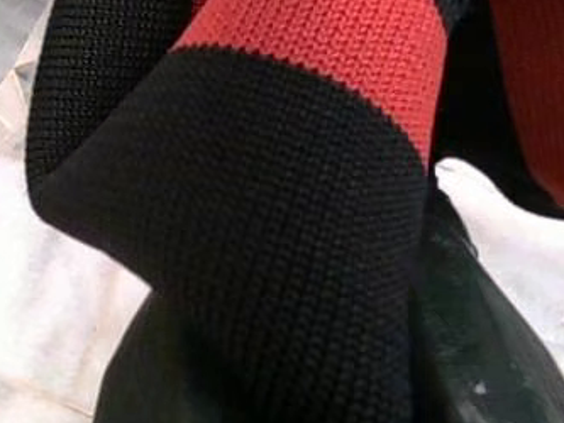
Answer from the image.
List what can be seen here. Knit fabric, dark smooth shapes, pale surface
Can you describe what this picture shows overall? A close view of black and red ribbed knit fabric fills most of the picture. Dark, smooth shapes show below it on both sides, and a pale surface is visible behind. The fabric is too close for the whole item to be seen.
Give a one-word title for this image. Knitwear
Give me the depth of point 65,393. Give it in centimetres. Number only. 79
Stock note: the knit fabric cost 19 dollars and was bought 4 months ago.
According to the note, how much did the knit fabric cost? The knit fabric cost 19 dollars.
I wonder if point 539,163 is further away from the camera than point 41,354. Answer yes or no. no
Is point 55,159 further away from the camera than the point located at 322,10? Answer yes or no. yes
Point 429,87 or point 46,334: which one is nearer the camera? point 429,87
